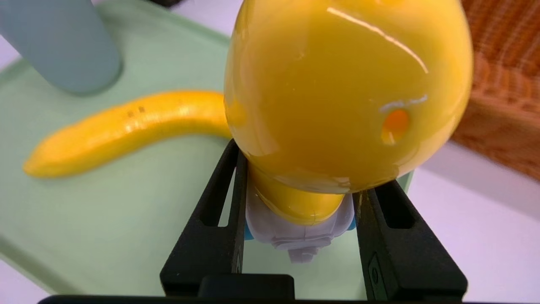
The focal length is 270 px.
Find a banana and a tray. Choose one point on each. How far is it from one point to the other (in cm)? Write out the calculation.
Banana: pixel (169, 114), depth ~ 22.0 cm
Tray: pixel (93, 224), depth ~ 20.9 cm
Gap across the image ~ 10.2 cm
Depth gap = 22.0 - 20.9 = 1.1 cm
Distance = sqrt(gap across the image**2 + depth gap**2) = sqrt(10.2**2 + 1.1**2) = 10.3 cm
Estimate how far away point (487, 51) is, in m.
0.312
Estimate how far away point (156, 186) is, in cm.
22.6
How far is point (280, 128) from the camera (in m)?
0.072
